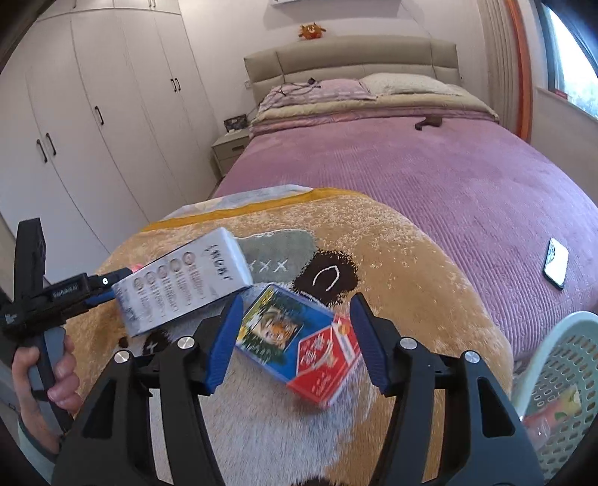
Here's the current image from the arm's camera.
[request] Quick one: depth of the surface at 210,54, in millimeters?
[reply] 1510
[request] Give a pixel on the colourful red-and-blue box, and its distance along the optical axis in millimeters. If it isn't there, say 'null'.
[reply] 299,342, 140 millimetres
[request] At which pixel can you see the purple bed, and how far away, in millimeters? If it isn't there, say 'null'.
[reply] 429,168, 654 millimetres
[request] From where the camera sits, does the surface at 182,180 lie nearer than the surface at 332,428?
[reply] no
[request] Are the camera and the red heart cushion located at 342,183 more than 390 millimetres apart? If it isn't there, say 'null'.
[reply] null
